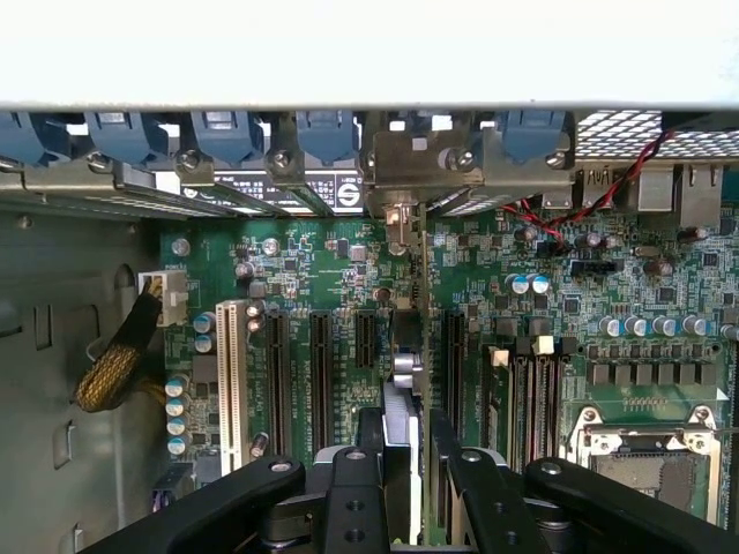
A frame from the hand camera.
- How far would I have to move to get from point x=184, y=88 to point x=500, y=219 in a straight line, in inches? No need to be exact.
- around 7 in
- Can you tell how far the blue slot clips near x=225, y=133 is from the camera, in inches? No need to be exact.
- around 3 in
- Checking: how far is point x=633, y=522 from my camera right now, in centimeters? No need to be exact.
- around 8 cm
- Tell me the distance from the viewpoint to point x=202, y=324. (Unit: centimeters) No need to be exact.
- around 21 cm
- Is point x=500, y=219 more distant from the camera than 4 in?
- yes
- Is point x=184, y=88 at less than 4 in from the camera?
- yes
